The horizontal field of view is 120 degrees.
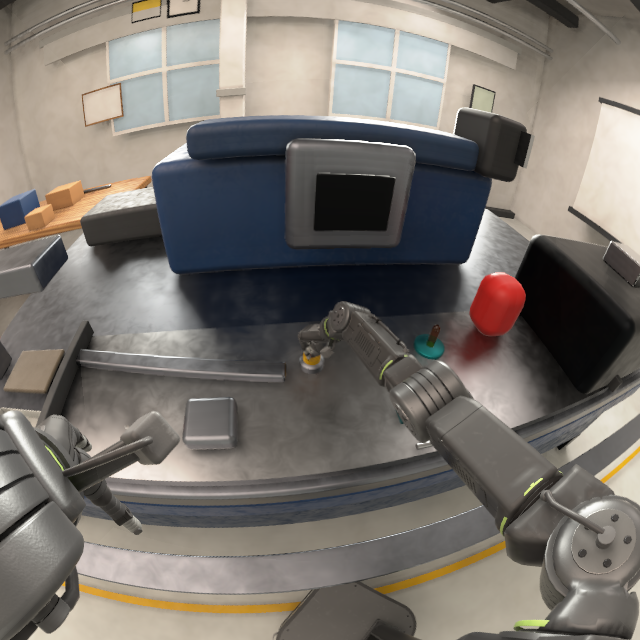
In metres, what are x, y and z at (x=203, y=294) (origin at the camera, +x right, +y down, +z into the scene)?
(-0.456, -0.100, 1.139)

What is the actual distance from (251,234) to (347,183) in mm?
445

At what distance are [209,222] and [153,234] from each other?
0.657m

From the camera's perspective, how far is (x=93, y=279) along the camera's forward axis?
119.4cm

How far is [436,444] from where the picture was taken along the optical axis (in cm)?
35.1

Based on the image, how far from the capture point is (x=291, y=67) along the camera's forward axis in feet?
10.174

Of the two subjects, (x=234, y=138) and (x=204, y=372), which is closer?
(x=204, y=372)

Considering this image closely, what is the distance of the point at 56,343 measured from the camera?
0.875m

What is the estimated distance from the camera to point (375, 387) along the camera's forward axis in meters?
0.810

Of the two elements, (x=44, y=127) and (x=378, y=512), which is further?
(x=44, y=127)

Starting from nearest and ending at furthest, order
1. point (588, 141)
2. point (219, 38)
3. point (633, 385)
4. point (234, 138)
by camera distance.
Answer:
point (234, 138), point (633, 385), point (219, 38), point (588, 141)

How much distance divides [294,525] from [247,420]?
0.901 meters

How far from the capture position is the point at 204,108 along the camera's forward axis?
10.219 ft

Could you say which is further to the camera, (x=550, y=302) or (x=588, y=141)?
(x=588, y=141)

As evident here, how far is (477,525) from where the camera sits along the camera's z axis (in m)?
0.607

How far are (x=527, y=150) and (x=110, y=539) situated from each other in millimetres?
2538

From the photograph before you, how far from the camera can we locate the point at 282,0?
225.9 cm

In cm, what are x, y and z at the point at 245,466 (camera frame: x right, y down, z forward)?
(-16.6, 32.7, 61.9)

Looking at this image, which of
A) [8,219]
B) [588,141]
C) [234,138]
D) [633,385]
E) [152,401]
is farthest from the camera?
[588,141]

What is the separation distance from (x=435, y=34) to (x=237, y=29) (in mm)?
2627

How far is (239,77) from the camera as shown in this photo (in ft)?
9.102

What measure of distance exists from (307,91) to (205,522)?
4592 millimetres

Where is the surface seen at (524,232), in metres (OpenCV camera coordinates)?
(3.587, -1.535, 4.403)
